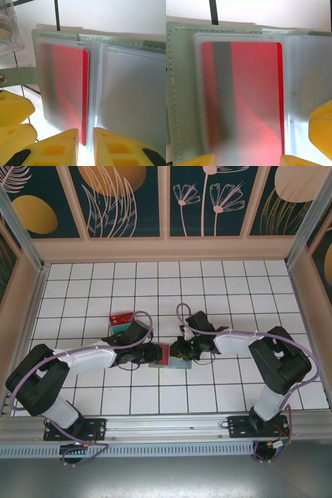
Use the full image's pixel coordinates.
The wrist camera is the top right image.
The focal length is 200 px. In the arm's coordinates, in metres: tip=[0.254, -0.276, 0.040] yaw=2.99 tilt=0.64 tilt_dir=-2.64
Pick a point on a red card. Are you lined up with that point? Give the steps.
Red card: at (251, 101)
Spot straight below the gripper: (225, 146)
Error right in the picture: about 0.017 m
Error up in the picture: about 0.026 m
Picture right, in the arm's axes = (cos(yaw), sin(yaw)) = (cos(2.99), sin(2.99)) = (-0.989, 0.151)
Picture up, in the arm's axes = (-sin(yaw), cos(yaw)) = (-0.151, -0.989)
Move = error right * picture right + error up * picture up = 0.017 * (-0.989, 0.151) + 0.026 * (-0.151, -0.989) = (-0.021, -0.023) m
Goal = tip + move = (0.254, -0.276) + (-0.021, -0.023) = (0.233, -0.299) m
Length of the move = sqrt((-0.021)^2 + (-0.023)^2) = 0.031 m
Lined up (within 0.02 m)? 0.031 >= 0.02, so no
